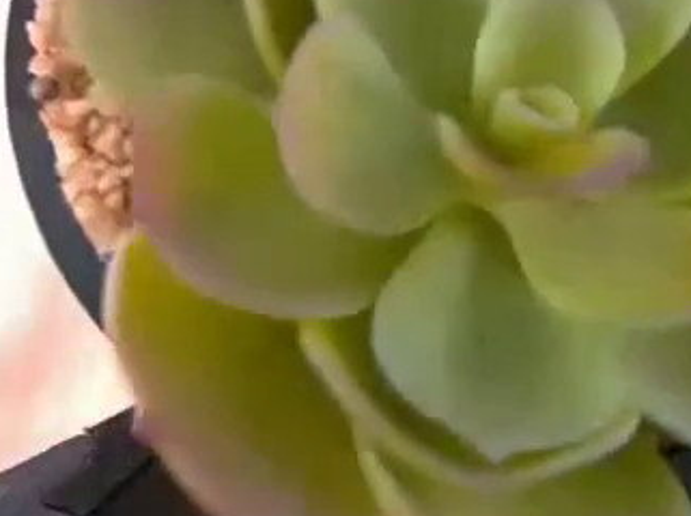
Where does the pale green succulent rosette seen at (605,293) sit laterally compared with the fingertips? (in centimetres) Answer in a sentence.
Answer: I need to move sideways to line up with the pale green succulent rosette seen at (605,293), and the move is 1 centimetre right.
